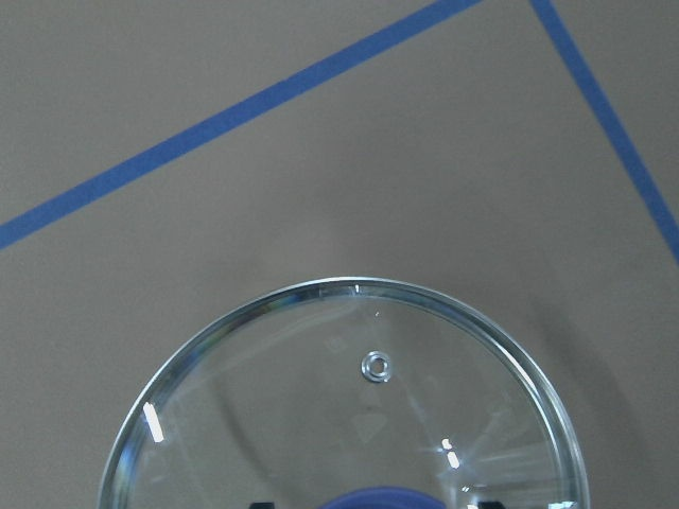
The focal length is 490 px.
What's the range from the camera to the point at [523, 263]? No need to be exact. Answer in a sentence.
Answer:
The camera is separated from the point at [523, 263] by 242 mm.
Checking: how far is the point at [32, 60] from my camera right now? No need to be exact. Answer in a sentence.
Answer:
The estimated depth of the point at [32, 60] from the camera is 227 mm.
Give the depth of the point at [660, 135] relative to the camera. No need to be exact. Answer in a sentence.
Answer:
The image puts the point at [660, 135] at a depth of 249 mm.
Along the viewing direction, how far away is the point at [183, 46]? No need to be exact. Answer in a sentence.
Answer:
Relative to the camera, the point at [183, 46] sits at a depth of 232 mm.
How much distance separates the camera from the point at [633, 261]? No need to be exact. Answer in a sentence.
Answer:
The point at [633, 261] appears at a camera distance of 246 mm.
Say how far the point at [523, 263] is from the point at [633, 261]. No need to be exact. Answer in a sentence.
Answer:
Taking depth into account, the point at [523, 263] and the point at [633, 261] are 57 mm apart.
i need the depth for the point at [125, 298]
No need to be exact. Answer in a sentence.
Answer:
From the viewpoint of this photo, the point at [125, 298] is 229 mm away.
The point at [660, 135] and the point at [183, 46]: distance? No need to be exact. Answer in a sentence.
Answer:
Measured point to point, the point at [660, 135] and the point at [183, 46] are 240 mm apart.
